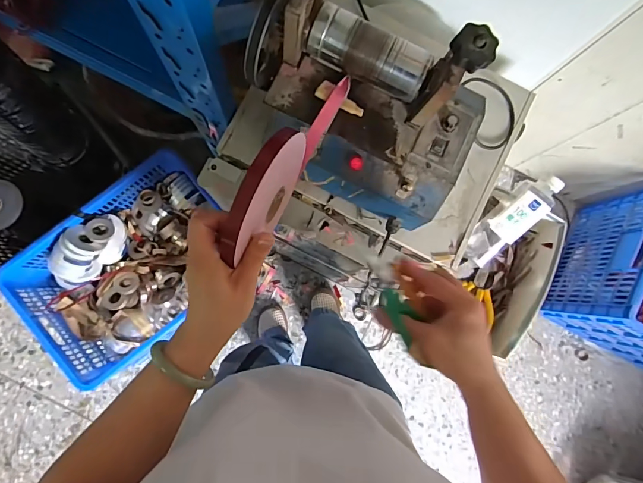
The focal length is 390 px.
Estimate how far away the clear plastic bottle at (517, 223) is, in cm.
72.8
